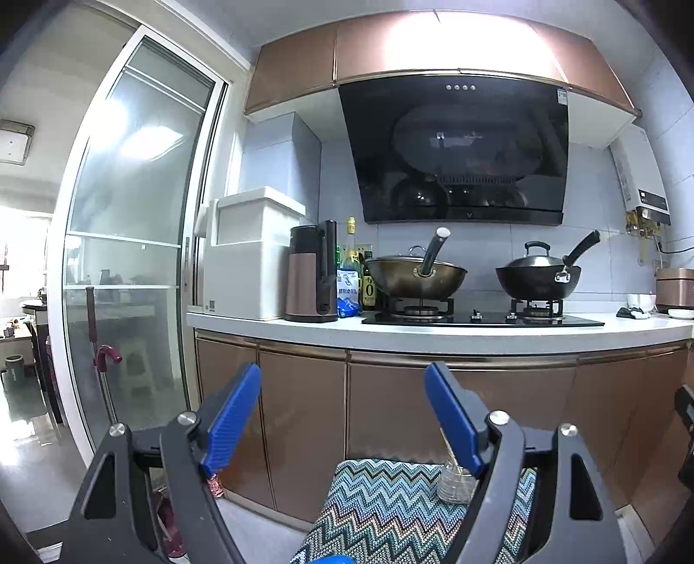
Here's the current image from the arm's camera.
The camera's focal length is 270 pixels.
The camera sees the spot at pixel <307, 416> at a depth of 641 mm.
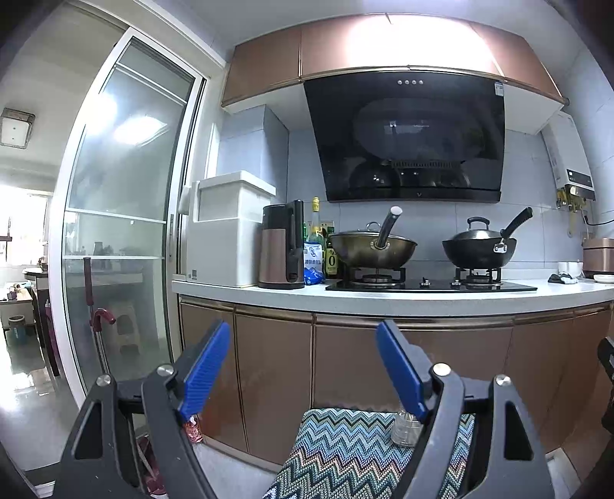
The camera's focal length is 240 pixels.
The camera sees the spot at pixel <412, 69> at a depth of 635 mm.
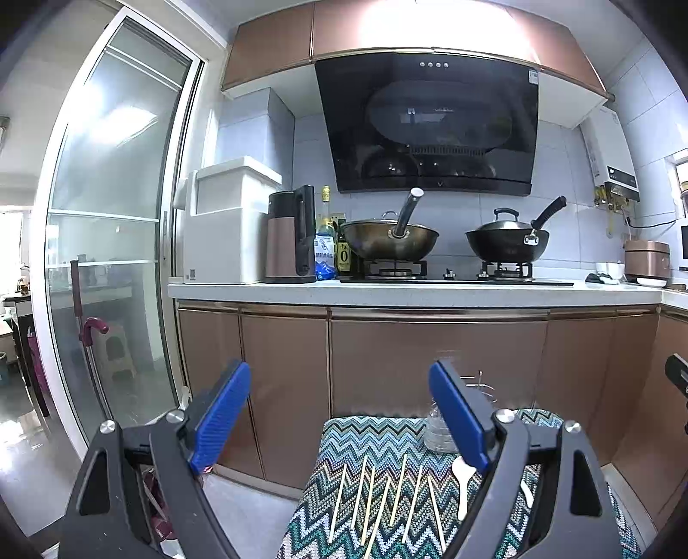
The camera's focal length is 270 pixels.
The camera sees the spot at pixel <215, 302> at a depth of 708 mm.
